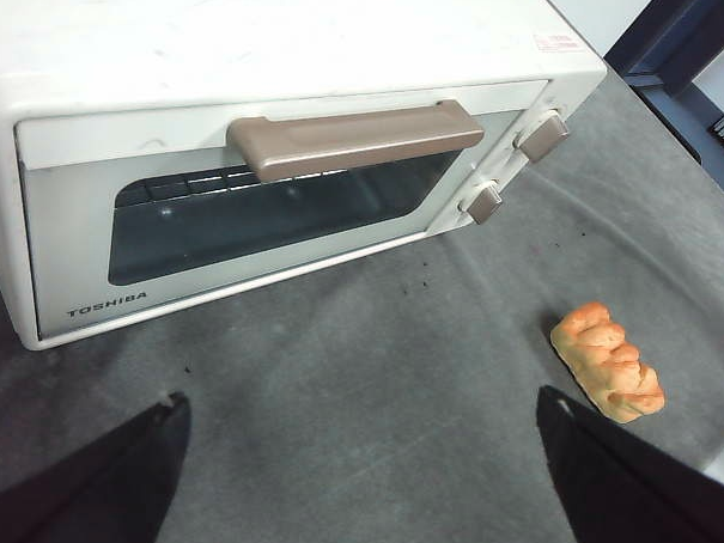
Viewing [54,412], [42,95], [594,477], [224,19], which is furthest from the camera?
[54,412]

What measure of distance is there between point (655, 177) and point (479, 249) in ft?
1.292

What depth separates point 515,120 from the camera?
1.187 ft

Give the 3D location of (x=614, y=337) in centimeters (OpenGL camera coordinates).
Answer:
(21.7, -5.7, -46.8)

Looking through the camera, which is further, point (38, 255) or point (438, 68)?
point (438, 68)

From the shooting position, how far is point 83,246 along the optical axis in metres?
0.245

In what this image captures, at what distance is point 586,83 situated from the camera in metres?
0.365

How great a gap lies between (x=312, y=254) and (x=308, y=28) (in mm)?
170

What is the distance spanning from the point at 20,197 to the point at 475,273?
0.389 m

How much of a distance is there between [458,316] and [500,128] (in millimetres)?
174

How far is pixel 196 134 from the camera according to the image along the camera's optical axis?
218mm

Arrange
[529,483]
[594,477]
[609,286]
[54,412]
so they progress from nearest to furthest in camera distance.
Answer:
[594,477] < [54,412] < [529,483] < [609,286]

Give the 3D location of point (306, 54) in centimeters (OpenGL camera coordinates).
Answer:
(-2.4, 9.5, -24.0)

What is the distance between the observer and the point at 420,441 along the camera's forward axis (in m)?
0.391

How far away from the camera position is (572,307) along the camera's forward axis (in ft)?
1.778

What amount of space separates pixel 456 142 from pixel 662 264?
0.488 meters

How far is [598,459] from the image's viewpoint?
0.301ft

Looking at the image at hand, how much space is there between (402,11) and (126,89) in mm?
166

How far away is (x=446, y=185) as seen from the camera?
15.94 inches

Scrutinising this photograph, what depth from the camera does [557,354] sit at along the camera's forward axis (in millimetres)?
498

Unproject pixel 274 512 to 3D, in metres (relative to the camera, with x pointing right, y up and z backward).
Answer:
(-0.052, -0.144, -0.326)

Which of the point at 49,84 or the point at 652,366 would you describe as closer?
the point at 49,84

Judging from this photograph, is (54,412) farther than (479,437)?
No
